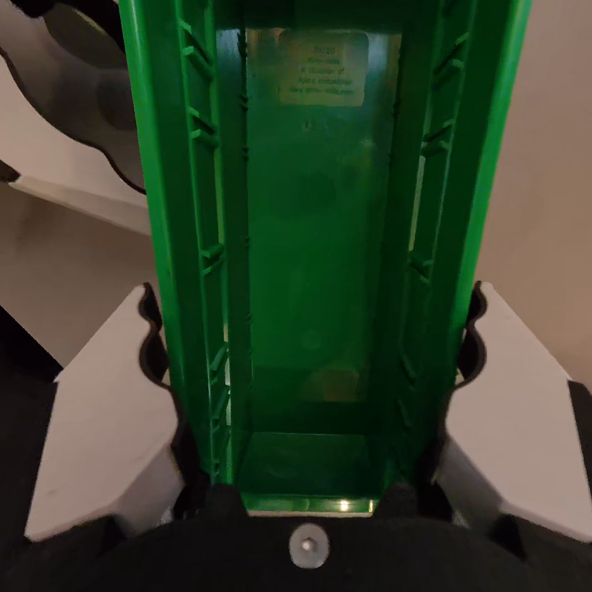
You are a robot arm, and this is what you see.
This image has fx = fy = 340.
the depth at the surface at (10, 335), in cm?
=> 26.0 cm
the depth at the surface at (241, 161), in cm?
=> 17.0 cm
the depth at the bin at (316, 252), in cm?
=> 18.8 cm
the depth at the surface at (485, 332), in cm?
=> 9.5 cm
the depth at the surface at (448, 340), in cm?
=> 11.3 cm
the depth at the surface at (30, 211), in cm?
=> 20.7 cm
